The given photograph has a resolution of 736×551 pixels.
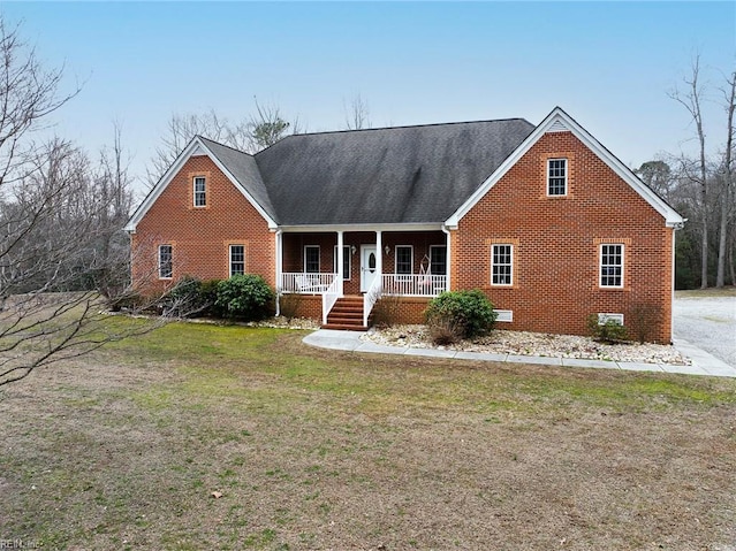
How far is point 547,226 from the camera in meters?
14.6

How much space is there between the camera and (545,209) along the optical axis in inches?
575

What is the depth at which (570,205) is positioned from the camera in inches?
567

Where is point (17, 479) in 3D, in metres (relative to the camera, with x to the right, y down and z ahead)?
(-3.63, 2.11, 4.80)

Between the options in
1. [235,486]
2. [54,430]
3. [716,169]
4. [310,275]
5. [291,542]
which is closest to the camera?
[291,542]

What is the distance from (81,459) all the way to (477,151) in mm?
16942

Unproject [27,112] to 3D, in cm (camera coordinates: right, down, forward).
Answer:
(-286, -137, 389)

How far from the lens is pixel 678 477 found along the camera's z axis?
17.2ft

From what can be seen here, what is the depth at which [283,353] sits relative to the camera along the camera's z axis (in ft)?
39.7

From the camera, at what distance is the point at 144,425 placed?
6504 millimetres

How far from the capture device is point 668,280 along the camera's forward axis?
1364 cm

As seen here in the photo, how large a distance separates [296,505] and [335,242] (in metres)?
15.3

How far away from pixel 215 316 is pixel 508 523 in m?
15.2

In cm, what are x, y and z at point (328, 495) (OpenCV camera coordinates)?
(-39, 221, 465)

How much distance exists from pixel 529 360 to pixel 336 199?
10.2 m

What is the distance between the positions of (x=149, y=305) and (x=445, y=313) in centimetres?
971

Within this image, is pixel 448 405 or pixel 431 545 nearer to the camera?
pixel 431 545

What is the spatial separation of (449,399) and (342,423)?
2315mm

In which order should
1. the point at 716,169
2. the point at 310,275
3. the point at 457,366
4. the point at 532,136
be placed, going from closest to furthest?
the point at 457,366 < the point at 532,136 < the point at 310,275 < the point at 716,169

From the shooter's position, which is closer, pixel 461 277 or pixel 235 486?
pixel 235 486

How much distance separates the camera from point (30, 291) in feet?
12.8

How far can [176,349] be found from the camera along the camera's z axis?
12.3 meters

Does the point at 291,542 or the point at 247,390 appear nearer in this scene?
the point at 291,542
